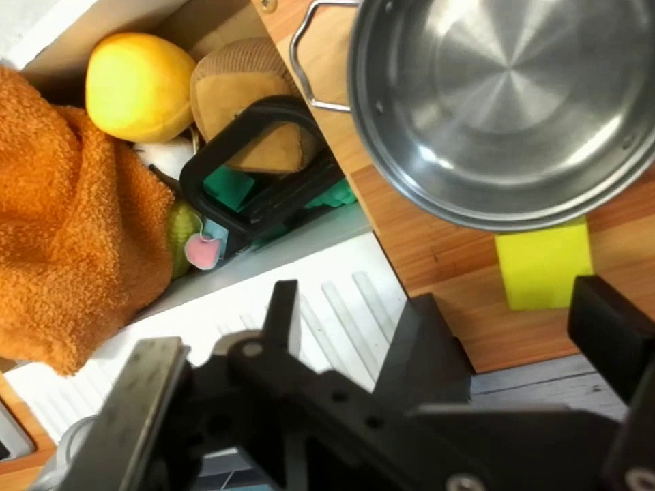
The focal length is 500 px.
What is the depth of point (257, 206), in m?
0.32
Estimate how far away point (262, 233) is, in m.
0.33
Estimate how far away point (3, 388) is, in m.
0.39
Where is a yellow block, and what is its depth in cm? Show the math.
Pixel: (545, 256)
Endpoints: (503, 277), (591, 258)
Span in the image = √((591 - 503)² + (277 - 258)²) = 90 px
True span ≈ 3.7 cm
Depth = focal length × true span / span in the image = 500 × 3.7 / 90 = 20.6 cm
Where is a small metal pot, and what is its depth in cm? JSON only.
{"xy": [520, 94], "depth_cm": 19.0}
